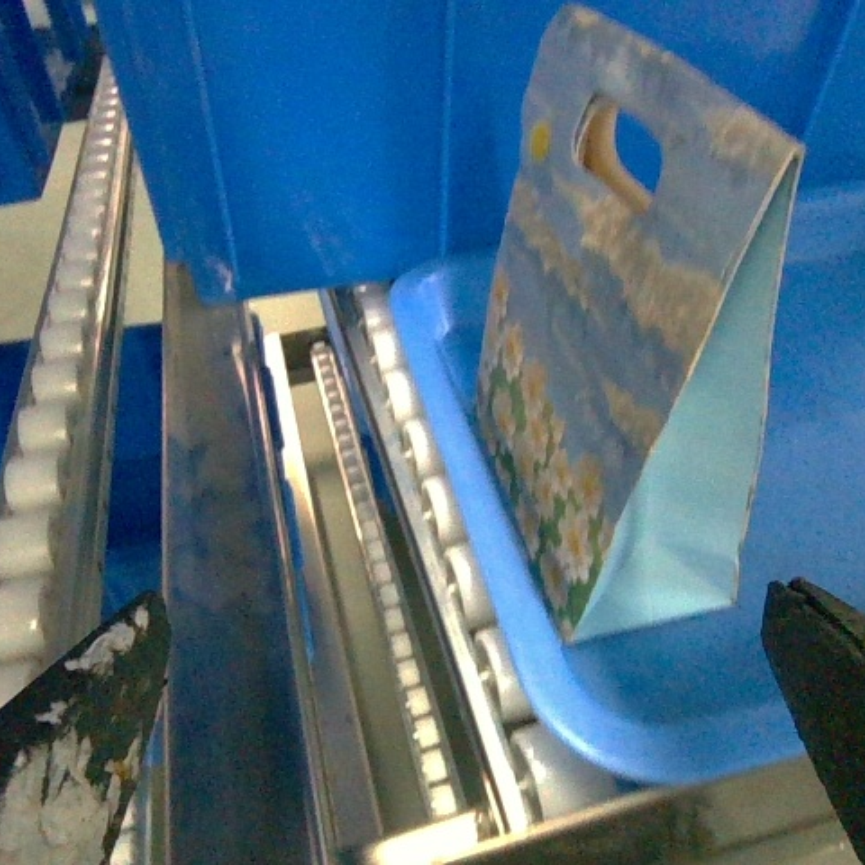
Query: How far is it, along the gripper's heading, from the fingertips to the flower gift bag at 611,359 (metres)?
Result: Around 0.101 m to go.
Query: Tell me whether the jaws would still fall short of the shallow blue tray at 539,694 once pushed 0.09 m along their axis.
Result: no
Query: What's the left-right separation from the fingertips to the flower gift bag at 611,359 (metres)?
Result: Best guess: 0.044 m to the right.
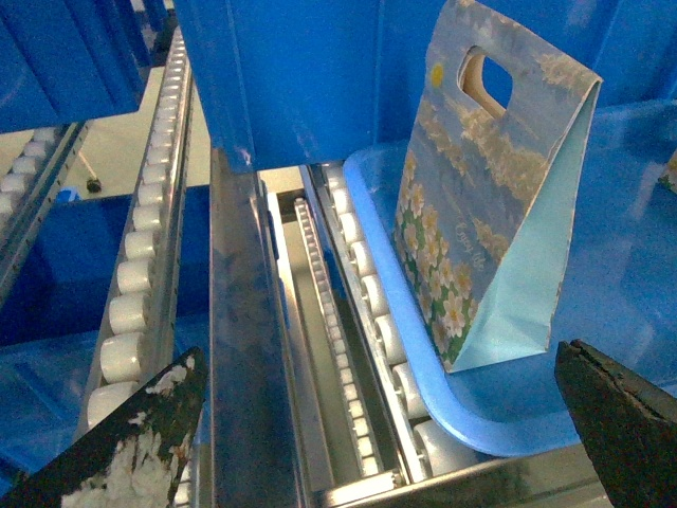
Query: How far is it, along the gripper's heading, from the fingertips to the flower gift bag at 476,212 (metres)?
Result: Around 0.100 m to go.
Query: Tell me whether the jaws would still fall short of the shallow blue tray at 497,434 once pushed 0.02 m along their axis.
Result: yes
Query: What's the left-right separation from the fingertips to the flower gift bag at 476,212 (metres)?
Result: Best guess: 0.049 m to the right.
